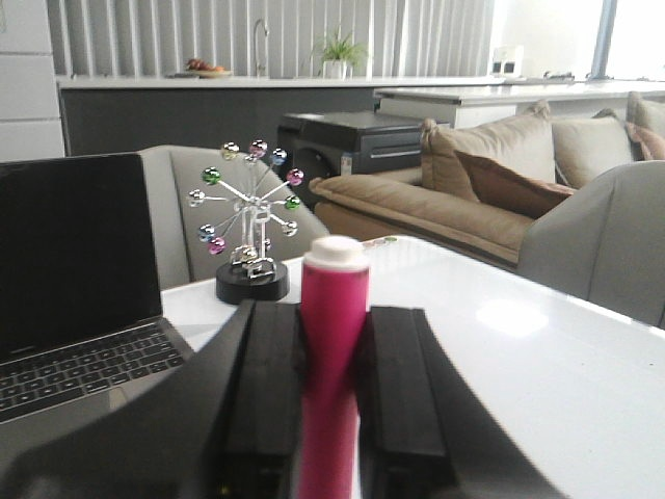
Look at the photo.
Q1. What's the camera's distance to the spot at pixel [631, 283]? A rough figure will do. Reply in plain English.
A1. The spot at pixel [631, 283] is at a depth of 94 centimeters.

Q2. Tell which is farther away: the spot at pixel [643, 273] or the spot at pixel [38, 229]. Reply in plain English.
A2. When the spot at pixel [643, 273] and the spot at pixel [38, 229] are compared by camera distance, the farther is the spot at pixel [643, 273].

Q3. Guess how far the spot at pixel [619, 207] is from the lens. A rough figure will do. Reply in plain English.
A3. Seen from the camera, the spot at pixel [619, 207] lies at a depth of 97 centimeters.

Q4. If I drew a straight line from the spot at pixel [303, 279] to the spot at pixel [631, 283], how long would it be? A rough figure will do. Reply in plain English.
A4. As the crow flies, the spot at pixel [303, 279] to the spot at pixel [631, 283] is 100 centimeters.

